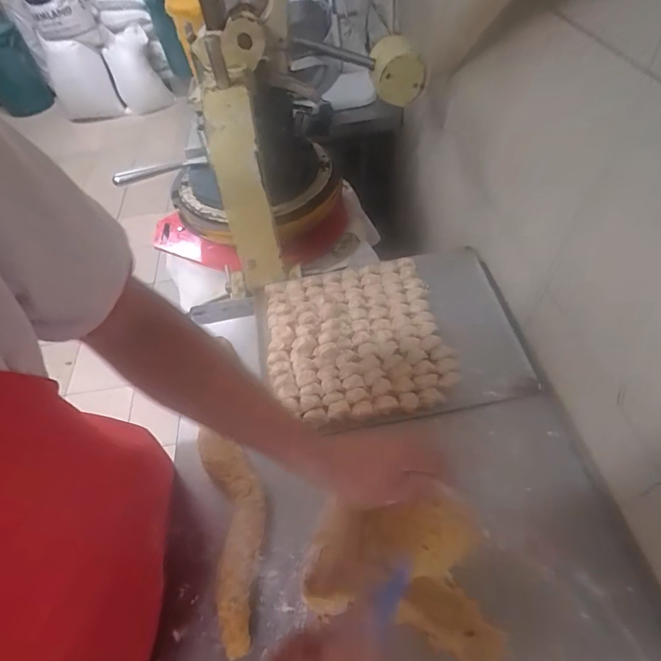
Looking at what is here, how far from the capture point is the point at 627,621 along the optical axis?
47.8 cm

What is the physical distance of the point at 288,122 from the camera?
35.69 inches

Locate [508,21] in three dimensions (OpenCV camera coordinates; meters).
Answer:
(0.251, -0.434, 0.560)

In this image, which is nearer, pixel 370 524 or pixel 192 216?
pixel 370 524

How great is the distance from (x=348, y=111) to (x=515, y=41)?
2.422 feet

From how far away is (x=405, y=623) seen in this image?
47.9 centimetres

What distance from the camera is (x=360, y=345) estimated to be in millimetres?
708

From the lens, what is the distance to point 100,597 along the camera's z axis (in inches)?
12.47

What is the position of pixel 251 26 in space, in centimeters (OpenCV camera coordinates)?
(-14.0, -54.0, 70.9)

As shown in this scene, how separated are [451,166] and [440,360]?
0.67 metres

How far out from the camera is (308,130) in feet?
2.94

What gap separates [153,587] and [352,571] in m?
0.21

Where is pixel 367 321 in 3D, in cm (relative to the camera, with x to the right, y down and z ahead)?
(6.8, -1.7, 73.5)

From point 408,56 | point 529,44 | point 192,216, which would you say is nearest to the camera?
point 529,44

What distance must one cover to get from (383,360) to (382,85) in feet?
1.79

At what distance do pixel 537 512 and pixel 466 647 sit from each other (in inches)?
7.37

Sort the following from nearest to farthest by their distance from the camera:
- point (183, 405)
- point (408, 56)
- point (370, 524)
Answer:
point (183, 405)
point (370, 524)
point (408, 56)

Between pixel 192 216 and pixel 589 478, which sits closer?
pixel 589 478

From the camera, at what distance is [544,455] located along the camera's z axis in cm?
59.2

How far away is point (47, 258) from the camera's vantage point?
0.25 m

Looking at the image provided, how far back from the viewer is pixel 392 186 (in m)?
1.39

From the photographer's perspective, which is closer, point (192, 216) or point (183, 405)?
point (183, 405)

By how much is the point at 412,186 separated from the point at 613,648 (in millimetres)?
1189
